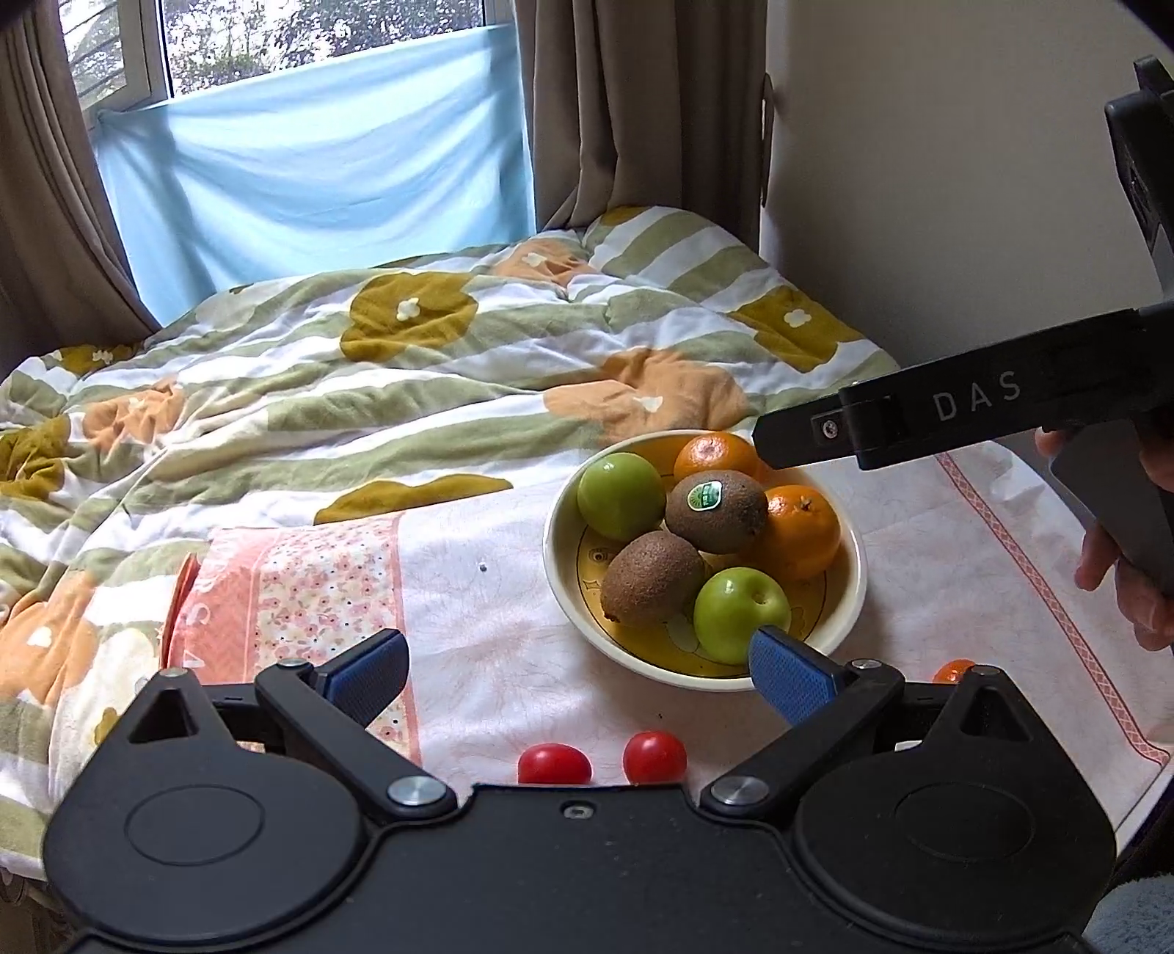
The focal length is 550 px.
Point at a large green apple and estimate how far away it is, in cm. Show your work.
Pixel: (739, 601)
Edge pixels: (700, 643), (775, 582)
Size in the image = √((775 − 700)² + (643 − 582)²) = 97 px
Real size ≈ 5.1 cm
Distance = focal length × real size ÷ size in the image = 550 × 5.1 ÷ 97 = 28.9 cm
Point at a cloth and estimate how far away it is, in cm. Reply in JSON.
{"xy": [642, 97], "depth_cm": 95.2}
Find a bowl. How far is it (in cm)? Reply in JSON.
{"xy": [825, 604], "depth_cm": 31.0}
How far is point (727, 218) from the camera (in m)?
1.309
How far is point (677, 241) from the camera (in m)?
1.031
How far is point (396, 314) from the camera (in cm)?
89.3
